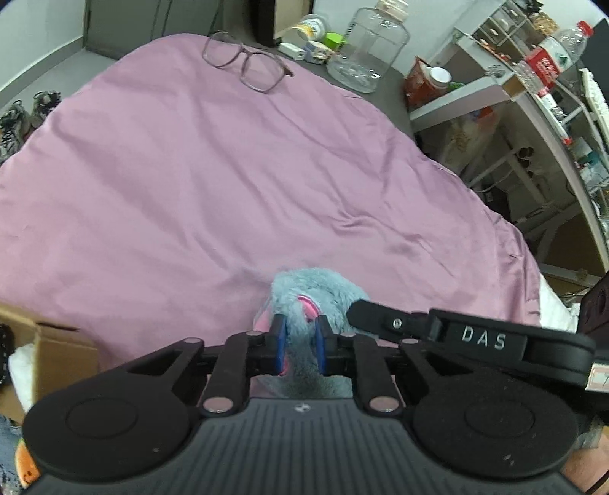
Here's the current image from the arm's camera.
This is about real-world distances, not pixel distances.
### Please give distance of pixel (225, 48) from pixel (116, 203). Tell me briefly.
Straight-line distance, pixel (225, 48) to pixel (116, 203): 27.2 cm.

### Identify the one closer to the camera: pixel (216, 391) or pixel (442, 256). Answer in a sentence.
Of pixel (216, 391) and pixel (442, 256), the one in front from the camera's view is pixel (216, 391).

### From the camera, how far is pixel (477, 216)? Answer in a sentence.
From where the picture was taken, pixel (477, 216) is about 40.6 cm away.

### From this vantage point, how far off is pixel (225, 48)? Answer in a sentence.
In camera coordinates, pixel (225, 48) has a depth of 30.7 cm.

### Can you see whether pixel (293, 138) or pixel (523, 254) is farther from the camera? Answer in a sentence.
Comparing how far pixel (293, 138) and pixel (523, 254) are from the camera, the farther is pixel (523, 254).

